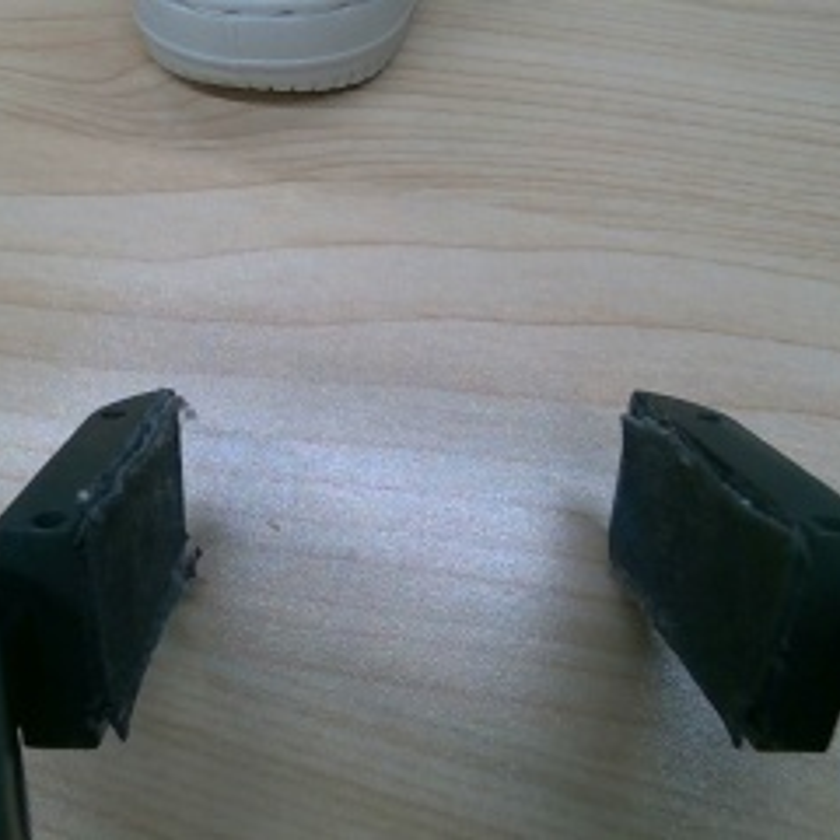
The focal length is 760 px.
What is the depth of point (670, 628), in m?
0.083
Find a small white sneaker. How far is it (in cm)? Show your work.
Position in the image: (264, 43)
Endpoints: (148, 45), (400, 45)
Size in the image = 400 - 148 = 252 px
Real size ≈ 4.9 cm
Distance = focal length * real size / size in the image = 760 * 4.9 / 252 = 14.8 cm
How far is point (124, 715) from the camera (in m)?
0.070
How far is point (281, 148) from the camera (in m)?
0.145
